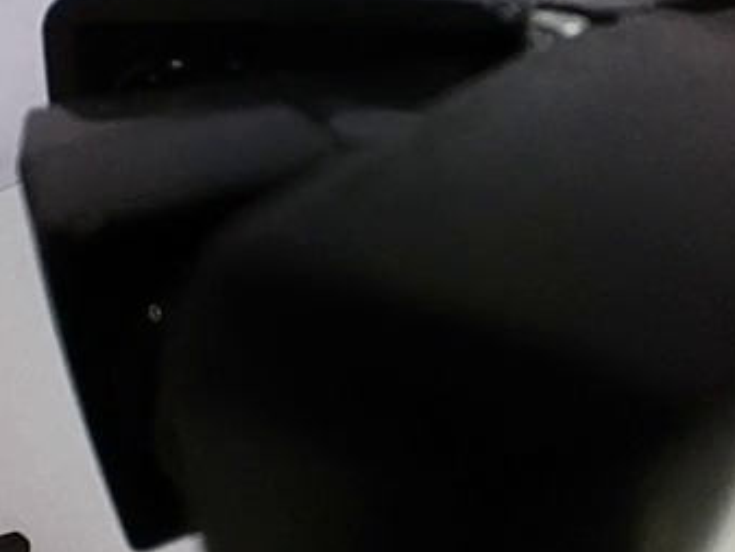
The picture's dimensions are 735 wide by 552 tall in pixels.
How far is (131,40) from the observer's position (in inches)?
2.20

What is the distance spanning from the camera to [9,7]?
490 mm

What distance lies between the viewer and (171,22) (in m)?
0.06

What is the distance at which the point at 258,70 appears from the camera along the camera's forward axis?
0.05 m

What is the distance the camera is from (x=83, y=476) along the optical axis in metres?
0.34

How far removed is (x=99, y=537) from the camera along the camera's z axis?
1.038 feet

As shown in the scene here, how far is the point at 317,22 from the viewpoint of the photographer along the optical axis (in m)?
0.05

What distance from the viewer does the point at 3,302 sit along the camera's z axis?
437mm

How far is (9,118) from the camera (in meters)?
0.54
